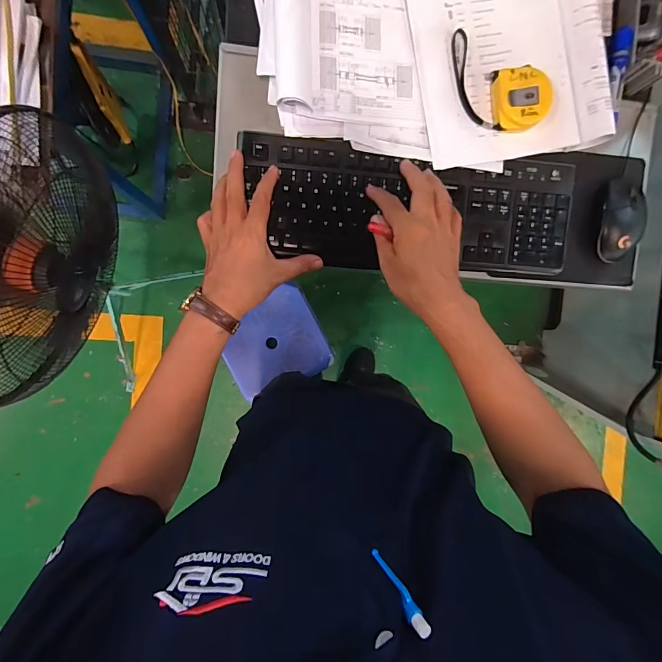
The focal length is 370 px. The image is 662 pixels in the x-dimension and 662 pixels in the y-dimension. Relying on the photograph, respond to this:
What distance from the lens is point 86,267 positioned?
0.60 m

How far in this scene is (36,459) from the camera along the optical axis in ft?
5.30

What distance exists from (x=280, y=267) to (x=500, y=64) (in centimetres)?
39.0

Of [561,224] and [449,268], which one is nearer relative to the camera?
[449,268]

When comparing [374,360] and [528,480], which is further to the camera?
[374,360]

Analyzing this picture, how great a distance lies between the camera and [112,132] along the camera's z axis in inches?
51.50

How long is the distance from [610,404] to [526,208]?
3.926 ft

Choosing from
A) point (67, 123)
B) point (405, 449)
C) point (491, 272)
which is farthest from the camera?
point (67, 123)

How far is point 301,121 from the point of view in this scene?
0.45m

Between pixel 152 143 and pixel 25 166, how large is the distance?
891 mm

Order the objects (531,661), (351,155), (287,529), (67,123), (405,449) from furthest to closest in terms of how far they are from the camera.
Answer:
(67,123), (351,155), (405,449), (287,529), (531,661)

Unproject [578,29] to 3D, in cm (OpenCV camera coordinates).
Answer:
(31.7, -38.7, 47.7)

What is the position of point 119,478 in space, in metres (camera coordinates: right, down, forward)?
(-0.220, 0.153, 0.387)

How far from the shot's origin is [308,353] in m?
1.01

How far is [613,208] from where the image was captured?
50.2 cm

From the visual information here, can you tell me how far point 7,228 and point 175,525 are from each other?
0.57 metres

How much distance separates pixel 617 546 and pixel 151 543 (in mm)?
356

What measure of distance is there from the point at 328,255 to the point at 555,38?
1.322ft

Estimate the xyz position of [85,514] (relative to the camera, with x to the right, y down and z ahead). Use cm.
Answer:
(-24.0, 18.0, 36.4)

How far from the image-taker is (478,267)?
504mm

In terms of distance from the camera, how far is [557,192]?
0.51m

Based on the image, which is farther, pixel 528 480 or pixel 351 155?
pixel 351 155

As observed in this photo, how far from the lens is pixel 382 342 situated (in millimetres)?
1612
